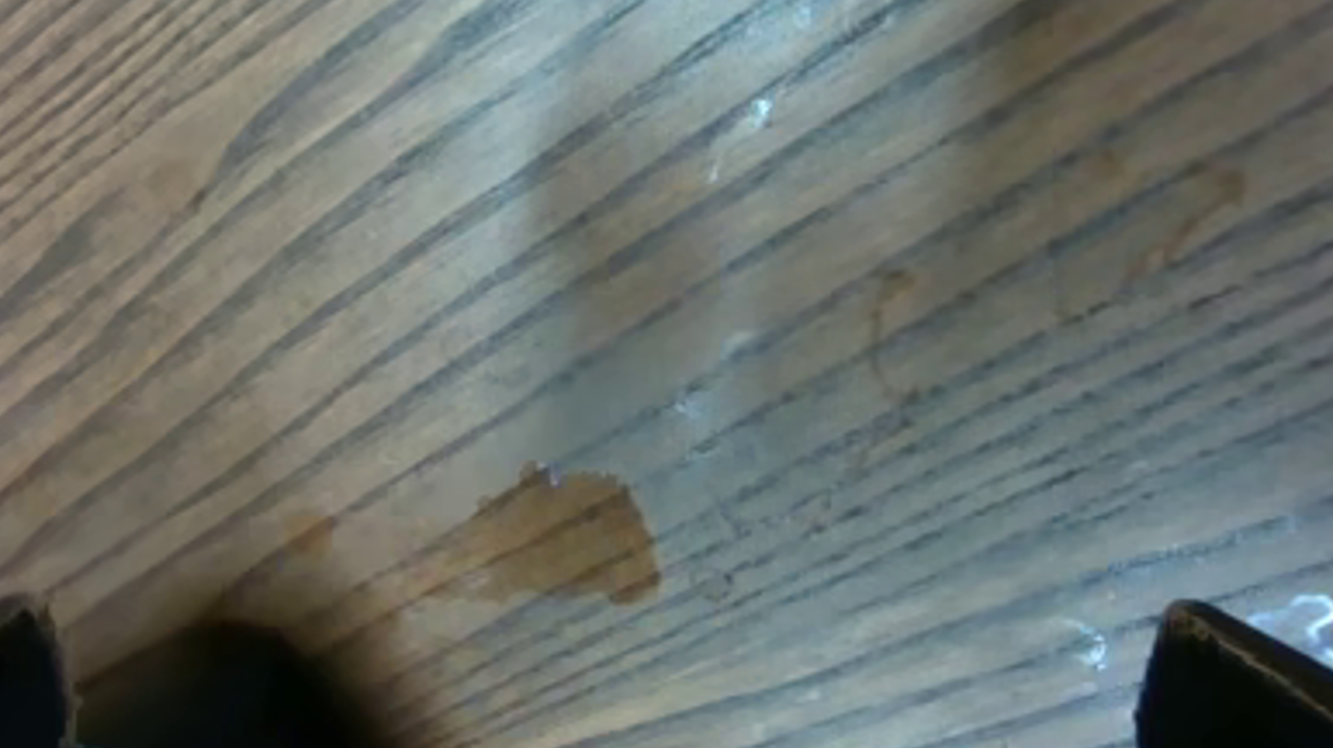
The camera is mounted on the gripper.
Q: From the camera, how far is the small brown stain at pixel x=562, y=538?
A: 188 millimeters.
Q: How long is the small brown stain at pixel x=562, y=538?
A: 37 millimeters.
